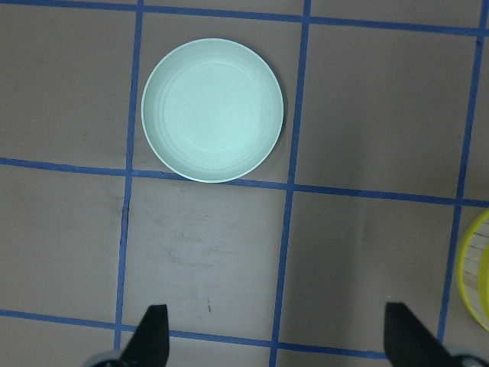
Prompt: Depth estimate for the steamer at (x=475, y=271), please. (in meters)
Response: 0.467

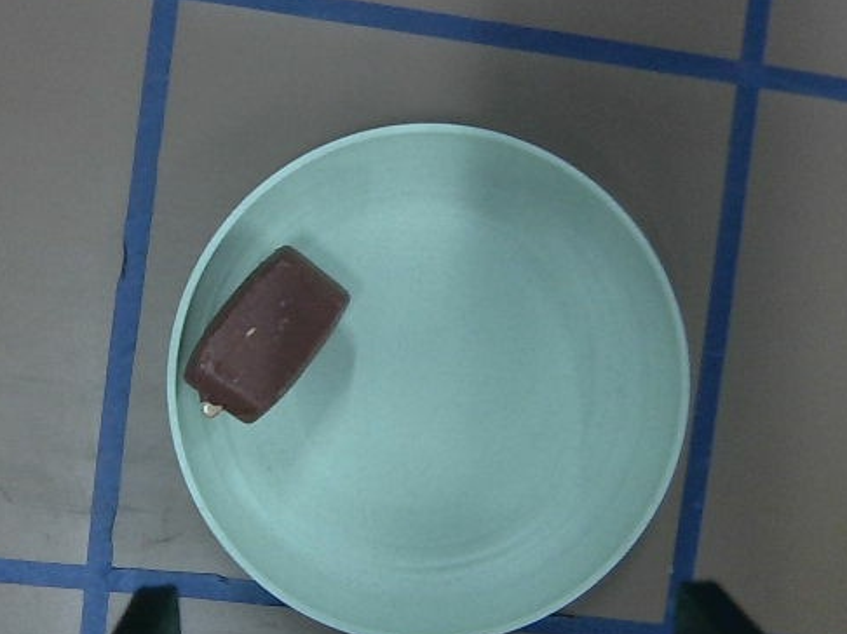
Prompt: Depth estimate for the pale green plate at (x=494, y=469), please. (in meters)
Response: 0.332

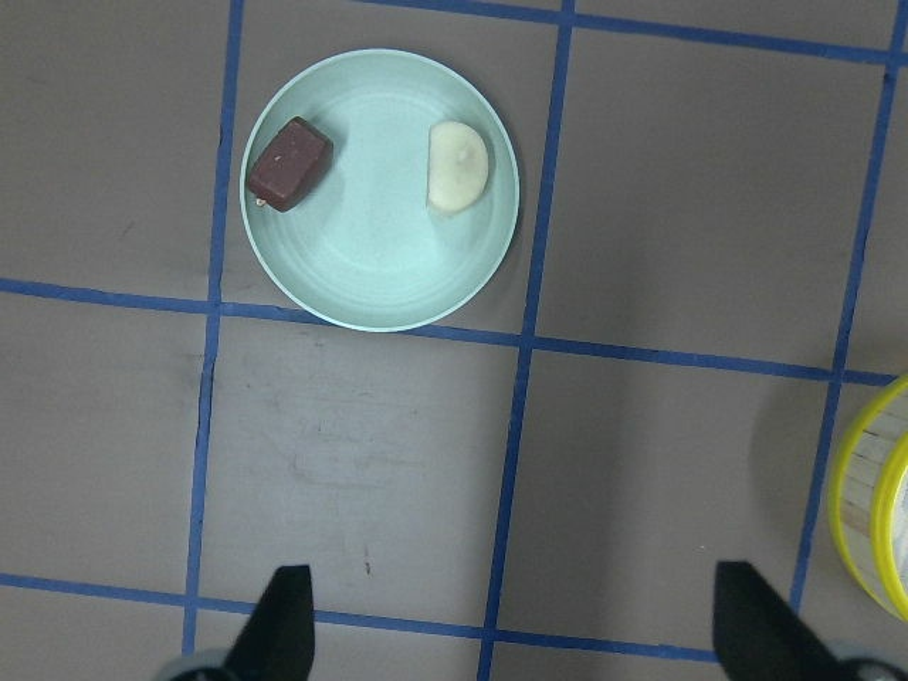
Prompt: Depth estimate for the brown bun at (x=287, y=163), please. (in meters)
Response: 0.451

